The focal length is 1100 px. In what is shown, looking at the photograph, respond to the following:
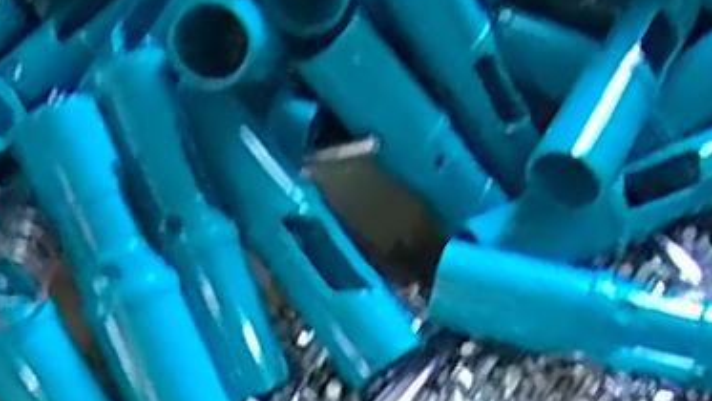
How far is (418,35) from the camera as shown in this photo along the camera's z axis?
40.1 cm

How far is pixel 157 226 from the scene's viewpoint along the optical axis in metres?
0.36

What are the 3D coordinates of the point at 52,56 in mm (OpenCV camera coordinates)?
(-112, -53, 407)

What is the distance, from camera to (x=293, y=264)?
1.227ft

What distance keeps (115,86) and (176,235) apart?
0.05 metres

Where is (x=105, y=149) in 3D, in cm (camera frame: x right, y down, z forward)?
(-8.0, -1.6, 35.5)

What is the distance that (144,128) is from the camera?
366 mm

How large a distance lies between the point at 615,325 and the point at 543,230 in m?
0.07

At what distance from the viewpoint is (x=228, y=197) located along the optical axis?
0.38 meters

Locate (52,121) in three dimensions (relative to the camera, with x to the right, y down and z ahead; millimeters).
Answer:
(-96, -25, 349)

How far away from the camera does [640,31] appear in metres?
0.43

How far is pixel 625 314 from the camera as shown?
0.36m

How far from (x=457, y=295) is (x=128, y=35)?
0.16m

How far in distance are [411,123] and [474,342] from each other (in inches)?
3.27

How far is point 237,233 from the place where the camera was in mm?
380

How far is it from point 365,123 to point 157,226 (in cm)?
8.4

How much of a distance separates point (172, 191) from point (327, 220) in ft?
0.18

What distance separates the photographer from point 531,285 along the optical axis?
1.210 ft
